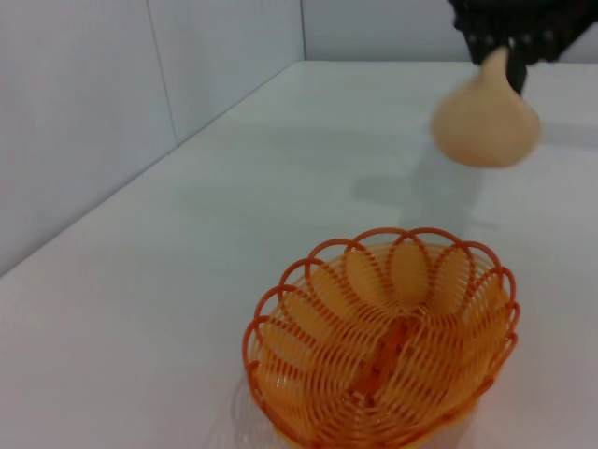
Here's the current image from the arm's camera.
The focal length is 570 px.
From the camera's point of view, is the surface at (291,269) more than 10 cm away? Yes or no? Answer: yes
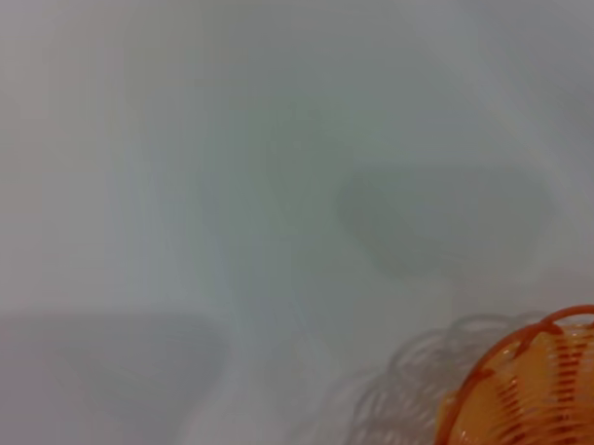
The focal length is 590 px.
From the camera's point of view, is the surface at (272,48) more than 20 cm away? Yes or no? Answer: yes
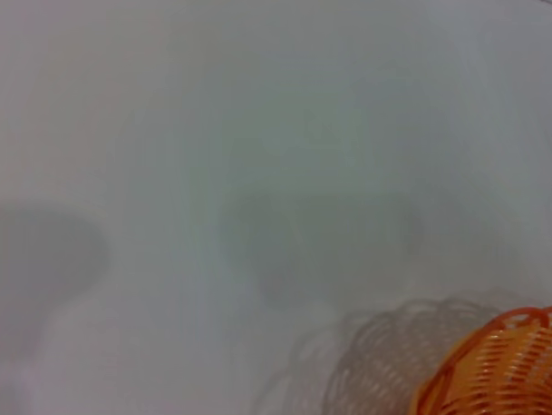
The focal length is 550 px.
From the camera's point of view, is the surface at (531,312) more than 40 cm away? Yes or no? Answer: no
